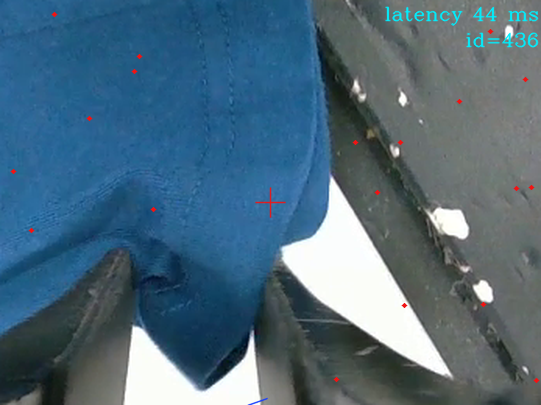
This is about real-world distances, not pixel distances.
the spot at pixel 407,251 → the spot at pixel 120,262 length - 6.7 cm
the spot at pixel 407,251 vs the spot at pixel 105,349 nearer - the spot at pixel 105,349
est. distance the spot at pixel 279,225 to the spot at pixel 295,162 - 1.4 cm
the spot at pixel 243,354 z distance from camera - 13.9 cm
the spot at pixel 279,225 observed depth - 13.5 cm
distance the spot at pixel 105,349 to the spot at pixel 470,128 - 9.1 cm
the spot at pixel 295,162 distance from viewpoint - 13.3 cm
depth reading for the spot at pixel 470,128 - 13.9 cm
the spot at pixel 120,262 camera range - 12.9 cm
